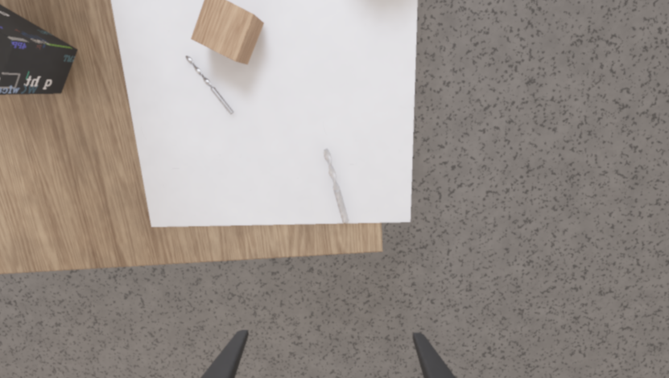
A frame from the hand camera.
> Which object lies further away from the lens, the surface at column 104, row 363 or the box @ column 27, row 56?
the surface at column 104, row 363
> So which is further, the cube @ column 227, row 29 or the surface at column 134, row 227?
the surface at column 134, row 227
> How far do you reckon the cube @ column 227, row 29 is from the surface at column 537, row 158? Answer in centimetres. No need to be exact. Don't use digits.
one hundred ten centimetres
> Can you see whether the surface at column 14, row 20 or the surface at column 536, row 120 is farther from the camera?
the surface at column 536, row 120
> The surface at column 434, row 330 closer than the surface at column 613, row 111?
no
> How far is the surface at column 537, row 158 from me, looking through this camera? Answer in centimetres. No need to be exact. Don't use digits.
one hundred thirteen centimetres
